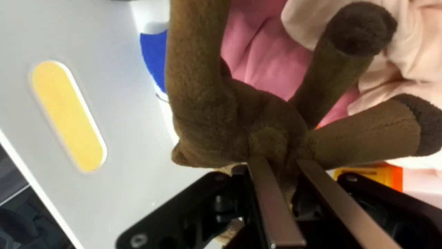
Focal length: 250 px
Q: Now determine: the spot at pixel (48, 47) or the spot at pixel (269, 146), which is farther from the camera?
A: spot at pixel (48, 47)
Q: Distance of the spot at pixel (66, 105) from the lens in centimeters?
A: 21.1
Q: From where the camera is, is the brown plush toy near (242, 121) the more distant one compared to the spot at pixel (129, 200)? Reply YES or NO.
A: NO
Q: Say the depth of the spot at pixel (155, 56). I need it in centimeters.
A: 25.4
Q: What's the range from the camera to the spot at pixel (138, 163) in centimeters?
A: 29.1
